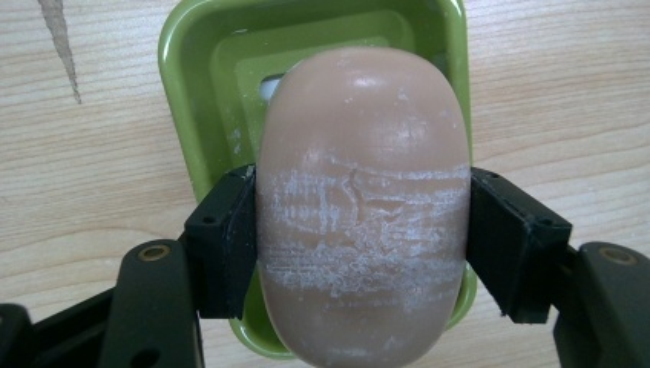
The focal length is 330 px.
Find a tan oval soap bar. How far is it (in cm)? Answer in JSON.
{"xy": [362, 186], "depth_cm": 7.0}
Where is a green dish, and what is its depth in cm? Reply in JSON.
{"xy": [233, 42], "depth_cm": 11.6}
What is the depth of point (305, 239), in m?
0.073
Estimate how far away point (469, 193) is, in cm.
8.1
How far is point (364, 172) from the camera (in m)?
0.070
